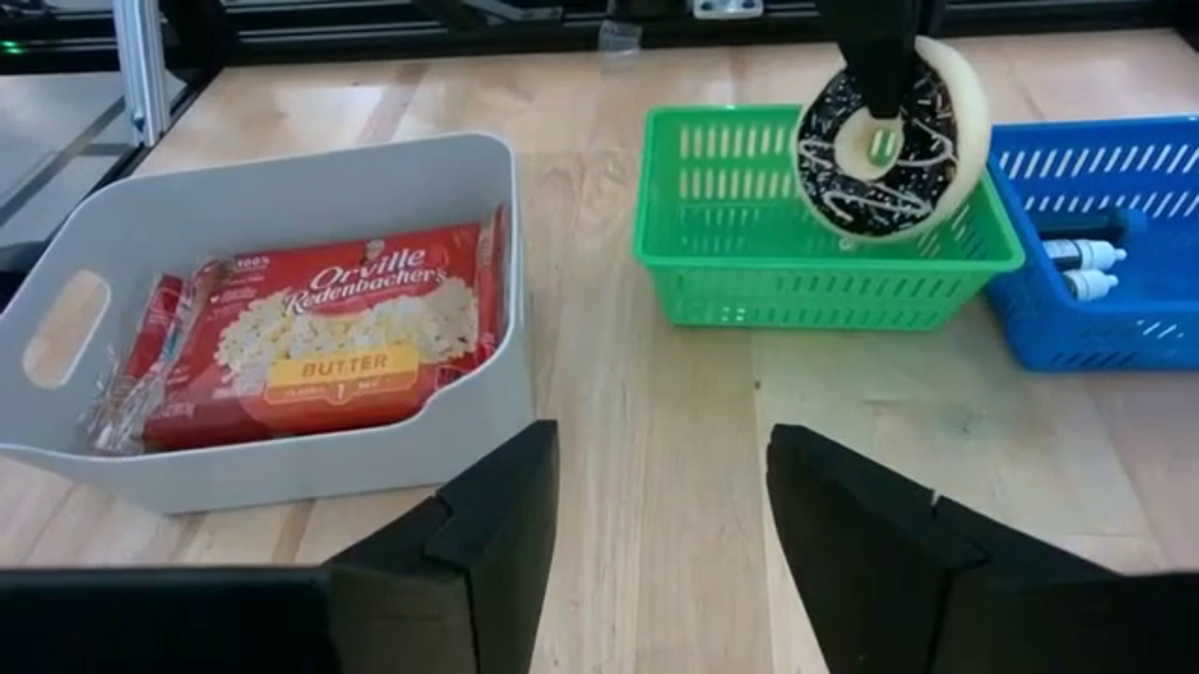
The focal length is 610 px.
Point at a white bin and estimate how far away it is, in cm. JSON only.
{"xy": [160, 221], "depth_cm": 28.8}
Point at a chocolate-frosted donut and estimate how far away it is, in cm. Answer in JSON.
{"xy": [872, 208], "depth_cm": 26.2}
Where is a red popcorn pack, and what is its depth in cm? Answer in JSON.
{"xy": [340, 326], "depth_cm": 25.2}
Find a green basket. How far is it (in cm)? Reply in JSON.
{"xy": [752, 268], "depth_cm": 24.6}
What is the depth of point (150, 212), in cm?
28.4
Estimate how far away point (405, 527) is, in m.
0.067
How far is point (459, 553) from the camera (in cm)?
6.1
